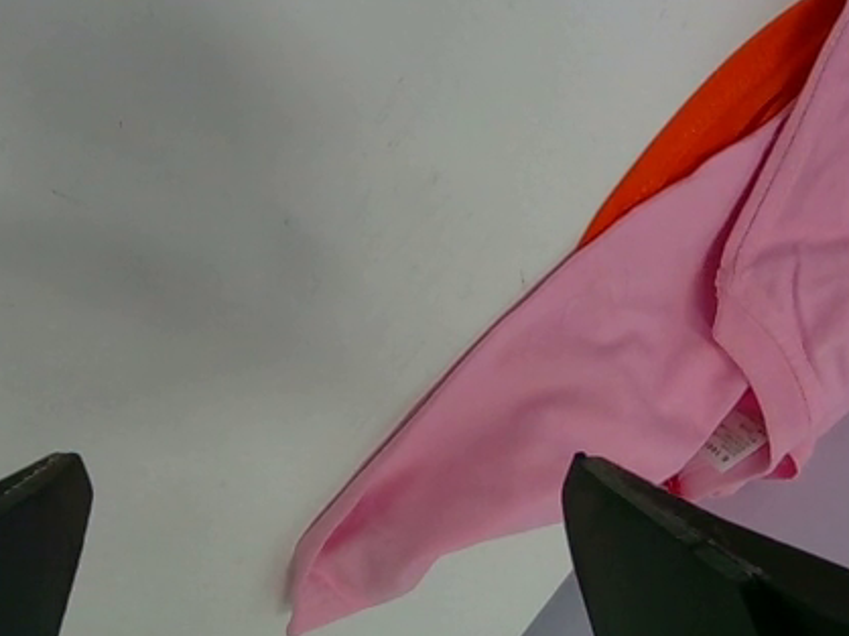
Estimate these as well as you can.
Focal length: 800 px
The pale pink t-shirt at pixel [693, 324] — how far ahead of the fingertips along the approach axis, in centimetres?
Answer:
15.6
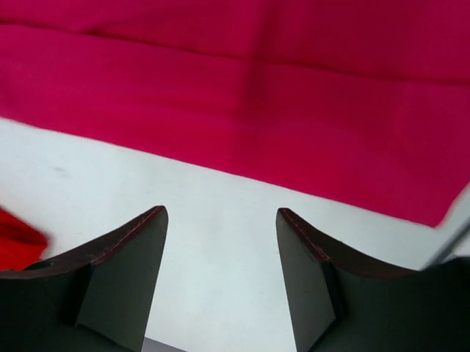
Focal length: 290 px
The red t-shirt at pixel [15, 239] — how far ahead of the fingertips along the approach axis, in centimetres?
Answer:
8.9
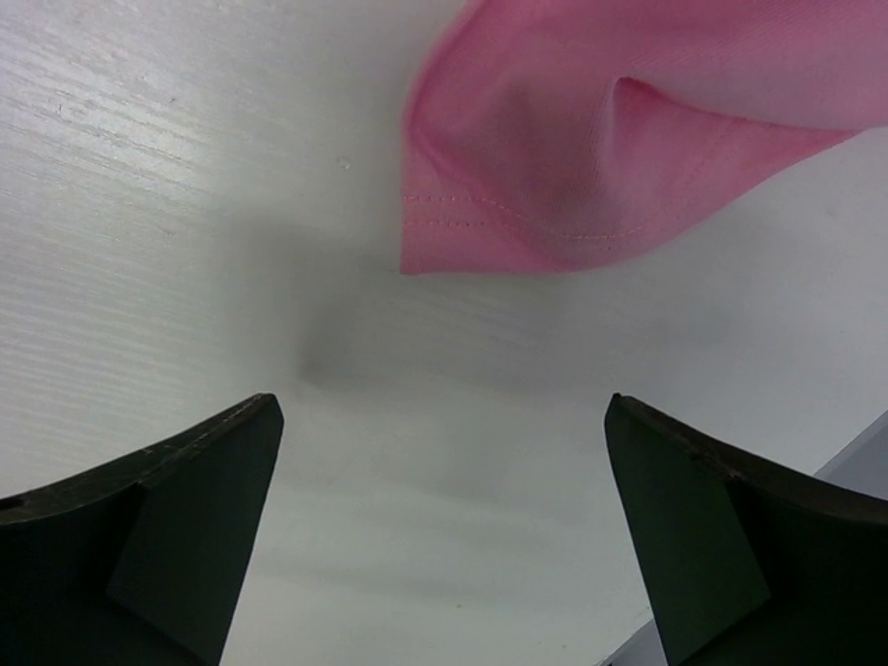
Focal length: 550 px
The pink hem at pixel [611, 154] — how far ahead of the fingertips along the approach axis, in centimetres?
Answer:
1.3
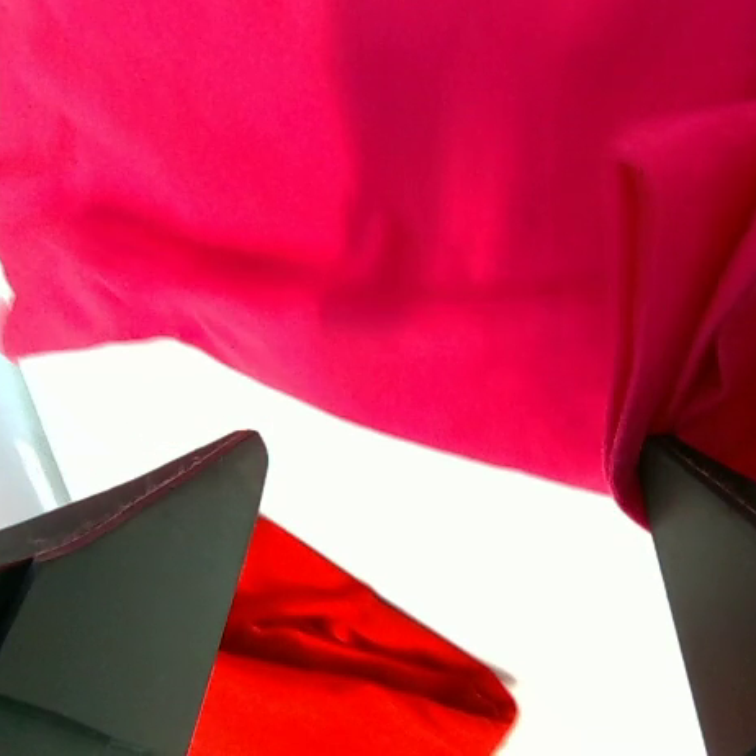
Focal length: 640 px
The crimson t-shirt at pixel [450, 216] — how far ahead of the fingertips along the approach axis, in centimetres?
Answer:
5.4
